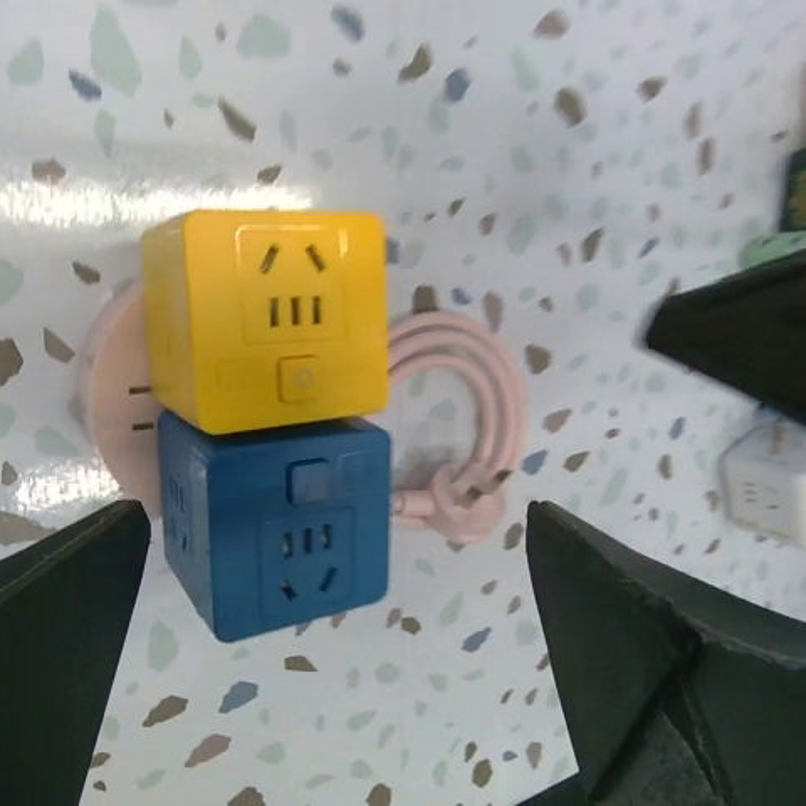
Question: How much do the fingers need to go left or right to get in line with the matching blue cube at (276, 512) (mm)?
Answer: left: 18 mm

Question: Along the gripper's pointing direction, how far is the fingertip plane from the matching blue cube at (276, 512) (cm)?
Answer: 2.2 cm

